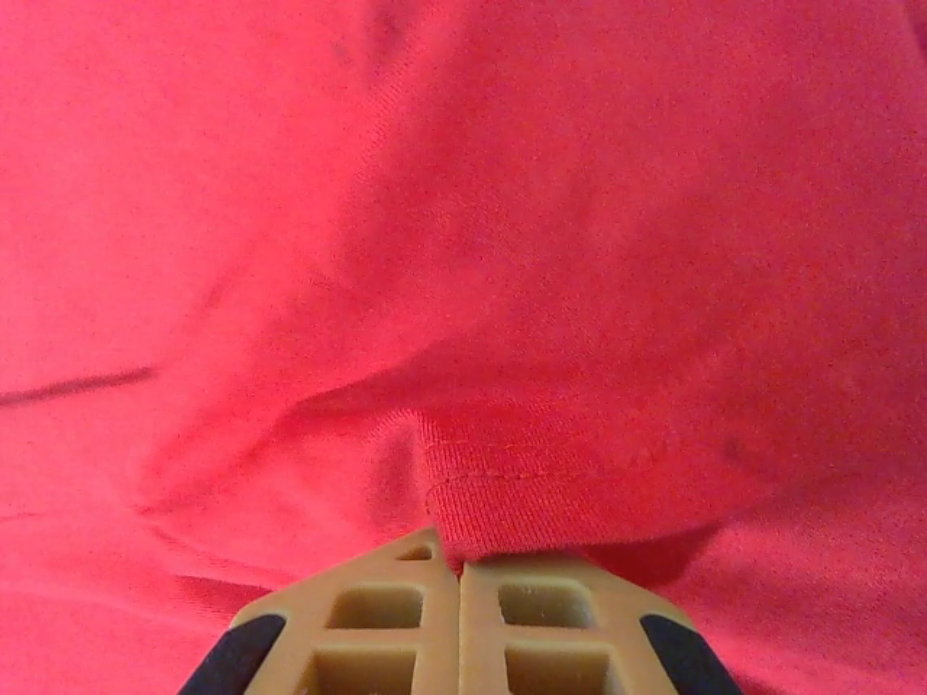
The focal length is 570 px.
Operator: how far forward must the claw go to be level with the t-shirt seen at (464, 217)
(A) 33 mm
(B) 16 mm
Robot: (A) 33 mm
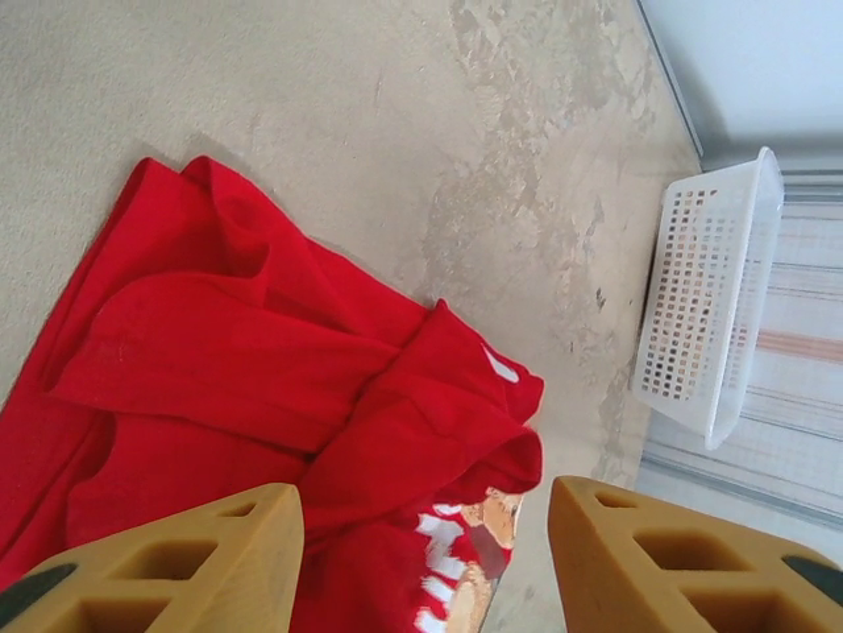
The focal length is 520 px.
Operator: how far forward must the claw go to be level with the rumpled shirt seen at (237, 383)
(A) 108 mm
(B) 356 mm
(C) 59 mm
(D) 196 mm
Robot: (A) 108 mm
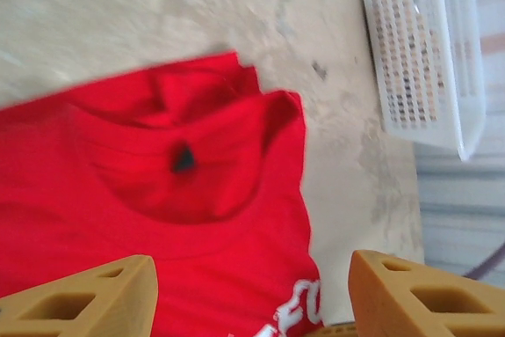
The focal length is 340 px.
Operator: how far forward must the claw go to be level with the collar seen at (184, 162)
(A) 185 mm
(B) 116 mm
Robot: (B) 116 mm
